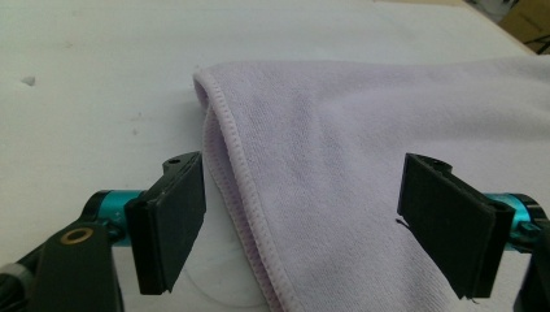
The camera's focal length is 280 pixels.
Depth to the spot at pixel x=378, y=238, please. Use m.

0.117 m.

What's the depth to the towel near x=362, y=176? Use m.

0.145 m.

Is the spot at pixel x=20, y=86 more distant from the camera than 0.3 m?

No.

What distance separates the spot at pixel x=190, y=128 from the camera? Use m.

0.148 m.

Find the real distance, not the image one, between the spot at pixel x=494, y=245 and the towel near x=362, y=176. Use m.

0.082 m.

